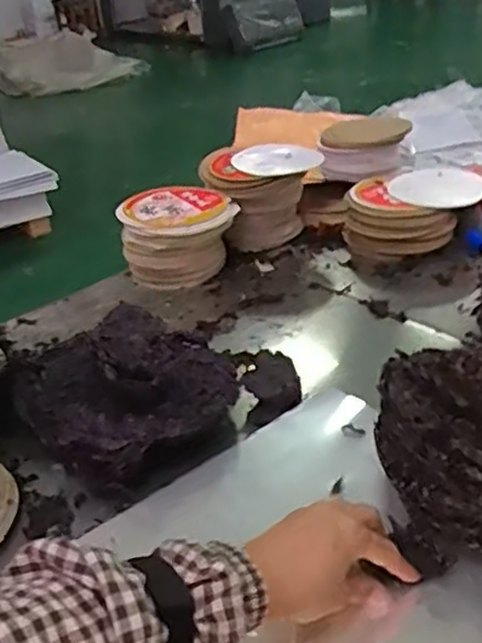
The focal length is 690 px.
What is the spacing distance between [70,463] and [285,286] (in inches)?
16.56

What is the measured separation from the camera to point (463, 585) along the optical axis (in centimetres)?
52.0

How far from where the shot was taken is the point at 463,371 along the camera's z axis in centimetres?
64.5

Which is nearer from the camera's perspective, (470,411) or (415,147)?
(470,411)

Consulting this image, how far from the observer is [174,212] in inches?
37.61

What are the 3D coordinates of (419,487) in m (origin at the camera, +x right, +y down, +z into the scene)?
(0.137, 0.127, 0.539)

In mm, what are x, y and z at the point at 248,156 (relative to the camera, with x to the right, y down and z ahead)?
(11, -238, 996)

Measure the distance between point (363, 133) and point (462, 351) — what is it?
2.022ft

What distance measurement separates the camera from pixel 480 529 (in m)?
0.522

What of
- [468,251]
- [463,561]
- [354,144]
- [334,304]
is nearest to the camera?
[463,561]

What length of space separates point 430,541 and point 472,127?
3.392ft

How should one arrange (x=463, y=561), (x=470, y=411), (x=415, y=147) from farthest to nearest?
(x=415, y=147)
(x=470, y=411)
(x=463, y=561)

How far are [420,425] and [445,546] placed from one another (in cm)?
9.5

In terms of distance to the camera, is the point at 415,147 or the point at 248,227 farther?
the point at 415,147

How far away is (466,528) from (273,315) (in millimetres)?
416

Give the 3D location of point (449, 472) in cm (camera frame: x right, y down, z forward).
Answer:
(15.5, 11.2, 51.9)

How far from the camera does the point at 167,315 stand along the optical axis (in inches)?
35.75

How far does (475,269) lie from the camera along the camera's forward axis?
92.8 cm

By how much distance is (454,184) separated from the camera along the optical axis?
1005 mm

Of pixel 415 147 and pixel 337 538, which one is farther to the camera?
pixel 415 147

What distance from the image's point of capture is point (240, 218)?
990 millimetres

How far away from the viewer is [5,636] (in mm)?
310

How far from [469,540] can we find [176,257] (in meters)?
0.545
